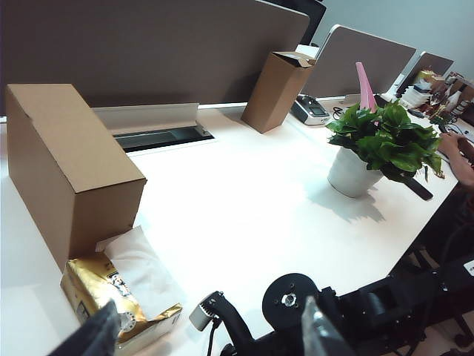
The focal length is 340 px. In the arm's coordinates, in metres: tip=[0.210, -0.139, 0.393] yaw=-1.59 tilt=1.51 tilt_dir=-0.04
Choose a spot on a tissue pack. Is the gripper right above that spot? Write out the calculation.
Tissue pack: at (118, 293)
Where the gripper would land: below the image
Offset right in the image ≈ -0.056 m
Offset up in the image ≈ 0.220 m
Image right, in the arm's axes = (cos(yaw), sin(yaw)) = (cos(-1.59), sin(-1.59)) = (-0.019, -1.000)
Image up, in the arm's axes = (-sin(yaw), cos(yaw)) = (1.000, -0.019)
Move = offset right × image right + offset up × image up = -0.056 × (-0.019, -1.000) + 0.220 × (1.000, -0.019) = (0.221, 0.052) m
New position = tip + move = (0.210, -0.139) + (0.221, 0.052) = (0.431, -0.087) m
Length of the move = √(0.221² + 0.052²) = 0.227 m
Lined up (within 0.02 m)? 0.227 ≥ 0.02, so no
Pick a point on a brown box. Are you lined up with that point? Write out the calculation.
Brown box: at (71, 171)
Where the gripper would land: below the image
Offset right in the image ≈ -0.146 m
Offset up in the image ≈ 0.281 m
Image right, in the arm's axes = (cos(yaw), sin(yaw)) = (cos(-1.59), sin(-1.59)) = (-0.019, -1.000)
Image up, in the arm's axes = (-sin(yaw), cos(yaw)) = (1.000, -0.019)
Move = offset right × image right + offset up × image up = -0.146 × (-0.019, -1.000) + 0.281 × (1.000, -0.019) = (0.284, 0.141) m
New position = tip + move = (0.210, -0.139) + (0.284, 0.141) = (0.494, 0.002) m
Length of the move = √(0.284² + 0.141²) = 0.317 m
Lined up (within 0.02 m)? 0.317 ≥ 0.02, so no
